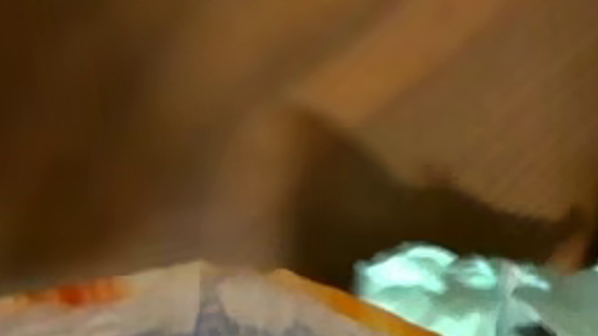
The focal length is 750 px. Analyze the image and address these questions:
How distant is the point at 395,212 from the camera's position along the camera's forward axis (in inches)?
7.03

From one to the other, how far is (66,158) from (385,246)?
0.254 feet

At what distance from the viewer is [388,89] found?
173 millimetres

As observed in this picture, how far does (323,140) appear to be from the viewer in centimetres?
16.7

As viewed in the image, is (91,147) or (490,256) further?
(490,256)

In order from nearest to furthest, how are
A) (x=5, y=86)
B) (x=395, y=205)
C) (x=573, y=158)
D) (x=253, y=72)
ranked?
(x=5, y=86) → (x=253, y=72) → (x=395, y=205) → (x=573, y=158)

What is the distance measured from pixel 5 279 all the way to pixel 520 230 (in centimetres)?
12.7

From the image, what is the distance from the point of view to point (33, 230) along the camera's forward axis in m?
0.140

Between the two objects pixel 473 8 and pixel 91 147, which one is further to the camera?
pixel 473 8

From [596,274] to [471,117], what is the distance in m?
0.048

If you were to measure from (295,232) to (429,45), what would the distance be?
0.172ft

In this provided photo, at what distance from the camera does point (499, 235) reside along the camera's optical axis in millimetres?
194

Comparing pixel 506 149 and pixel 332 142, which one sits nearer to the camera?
pixel 332 142

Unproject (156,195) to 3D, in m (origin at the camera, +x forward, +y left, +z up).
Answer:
(0.151, 0.029, -0.006)

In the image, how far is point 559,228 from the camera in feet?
0.668

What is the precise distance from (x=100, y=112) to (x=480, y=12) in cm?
9.2

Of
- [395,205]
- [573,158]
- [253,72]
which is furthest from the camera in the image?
[573,158]

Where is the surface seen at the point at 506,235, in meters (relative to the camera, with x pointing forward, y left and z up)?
(0.195, -0.052, -0.017)

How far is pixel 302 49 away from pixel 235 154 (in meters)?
0.026

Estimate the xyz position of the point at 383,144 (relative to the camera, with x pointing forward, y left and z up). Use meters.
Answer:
(0.175, -0.019, 0.005)

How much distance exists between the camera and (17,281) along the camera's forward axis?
0.140 meters

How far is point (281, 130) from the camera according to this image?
0.532 ft

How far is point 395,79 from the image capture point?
17.4 cm
